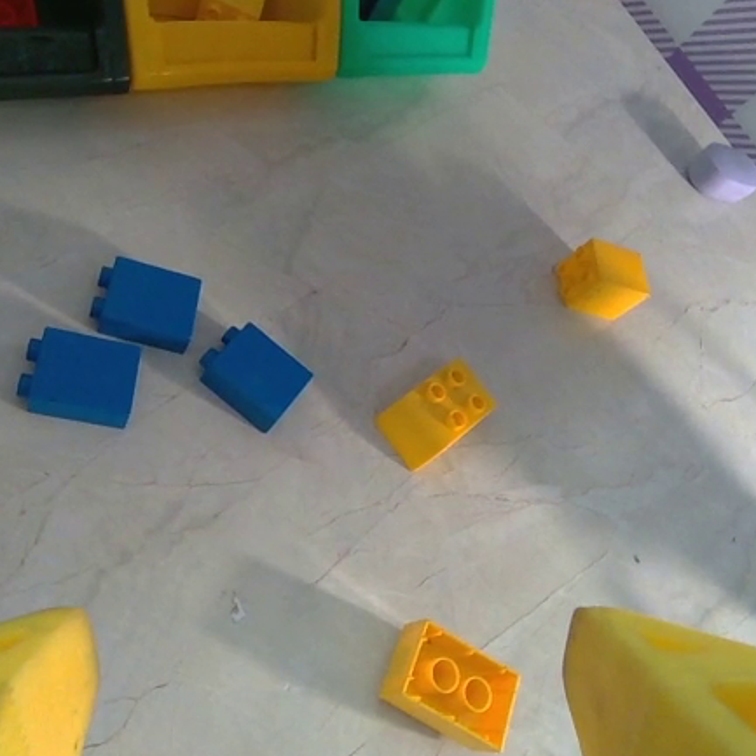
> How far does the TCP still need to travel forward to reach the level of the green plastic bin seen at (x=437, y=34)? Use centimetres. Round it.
40 centimetres
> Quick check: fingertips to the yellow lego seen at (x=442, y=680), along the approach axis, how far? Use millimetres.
126 millimetres
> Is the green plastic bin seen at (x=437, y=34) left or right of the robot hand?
Right
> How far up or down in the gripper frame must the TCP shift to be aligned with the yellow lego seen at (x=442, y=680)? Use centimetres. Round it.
15 centimetres down
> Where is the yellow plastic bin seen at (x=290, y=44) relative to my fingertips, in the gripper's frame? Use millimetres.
18 millimetres to the left; 77 millimetres up; 336 millimetres forward
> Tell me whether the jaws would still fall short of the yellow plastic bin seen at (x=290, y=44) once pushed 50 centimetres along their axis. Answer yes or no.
No
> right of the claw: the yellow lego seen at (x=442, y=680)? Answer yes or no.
Yes
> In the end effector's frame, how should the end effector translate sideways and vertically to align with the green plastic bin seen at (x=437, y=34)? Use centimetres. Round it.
7 centimetres to the right; 8 centimetres up
